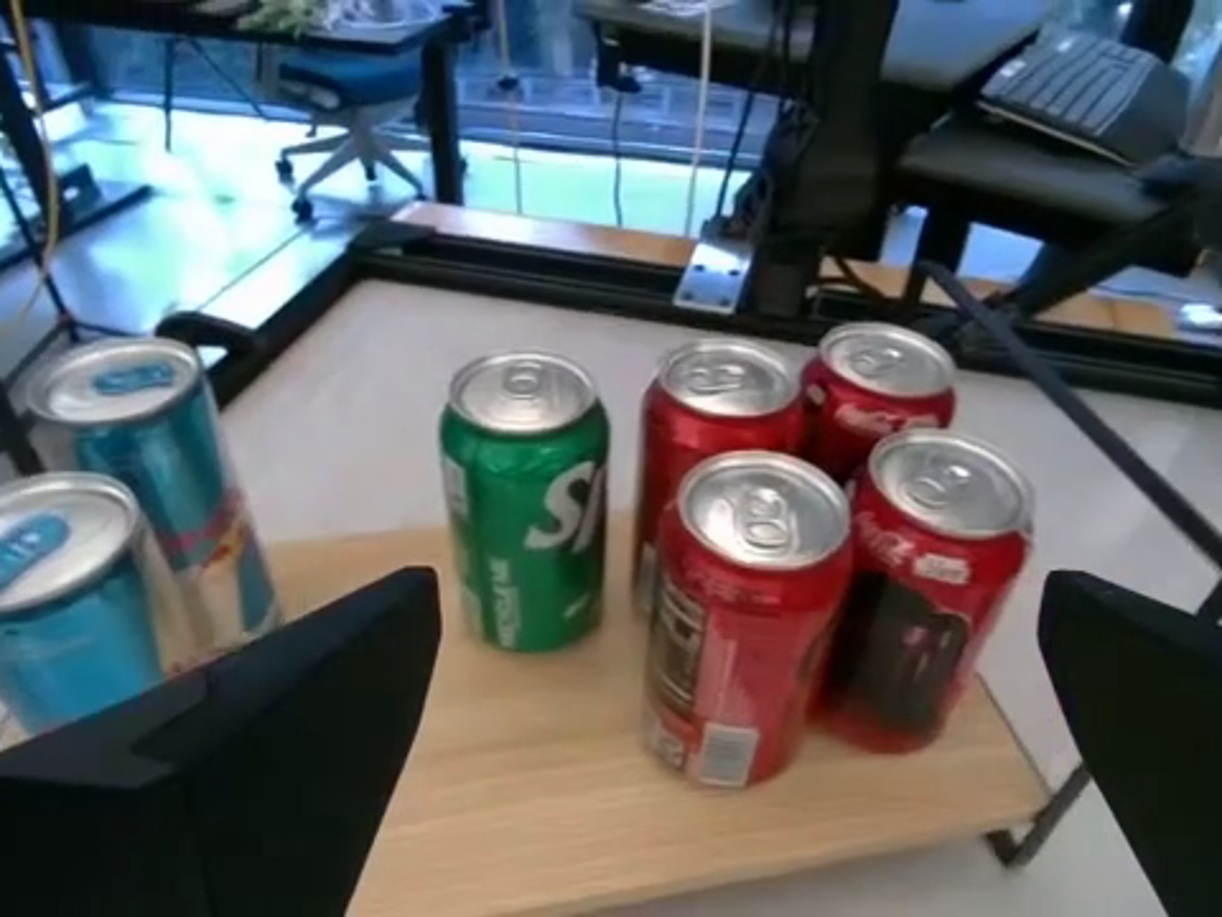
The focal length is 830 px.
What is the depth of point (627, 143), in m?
3.121
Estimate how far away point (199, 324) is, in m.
0.585
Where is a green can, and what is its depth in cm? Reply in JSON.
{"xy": [523, 500], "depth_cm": 29.4}
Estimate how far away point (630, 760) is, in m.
0.320
